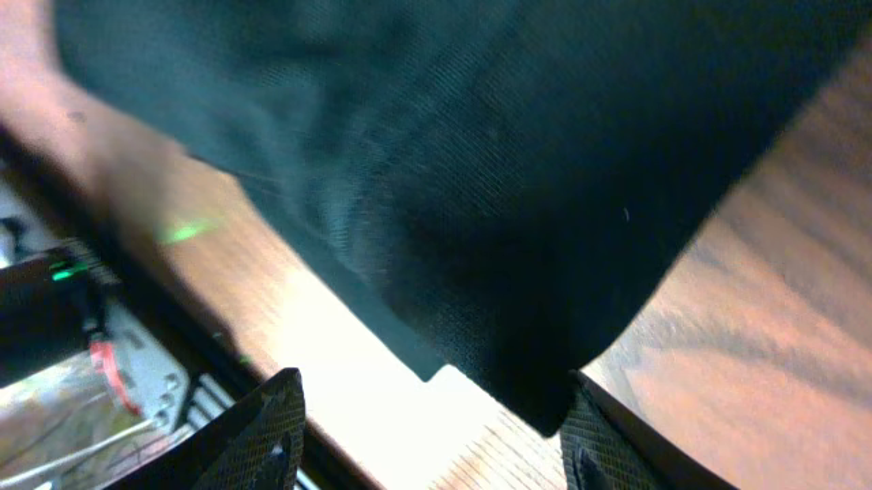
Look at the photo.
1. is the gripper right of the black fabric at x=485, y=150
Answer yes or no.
no
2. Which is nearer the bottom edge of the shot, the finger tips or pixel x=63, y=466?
pixel x=63, y=466
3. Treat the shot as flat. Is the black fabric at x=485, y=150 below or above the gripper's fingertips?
above
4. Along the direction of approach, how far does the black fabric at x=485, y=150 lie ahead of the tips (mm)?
about 50 mm
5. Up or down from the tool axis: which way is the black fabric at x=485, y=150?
up
